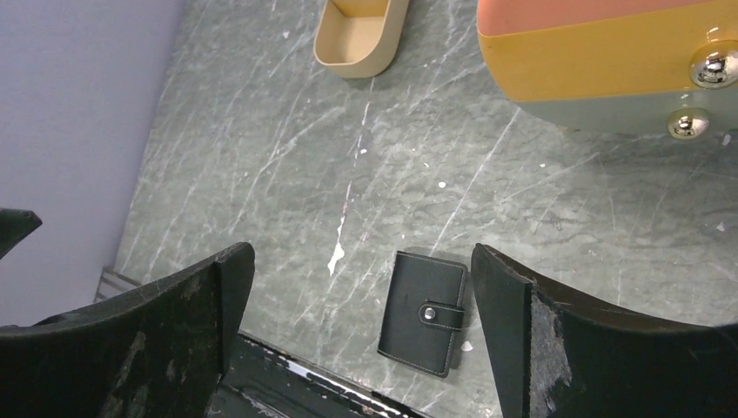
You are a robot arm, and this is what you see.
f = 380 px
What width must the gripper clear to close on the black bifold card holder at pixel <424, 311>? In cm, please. roughly 7.8 centimeters
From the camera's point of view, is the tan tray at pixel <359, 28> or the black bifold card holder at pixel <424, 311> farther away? The tan tray is further.
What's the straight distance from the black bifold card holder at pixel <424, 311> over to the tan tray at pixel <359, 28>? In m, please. It's about 0.363 meters.
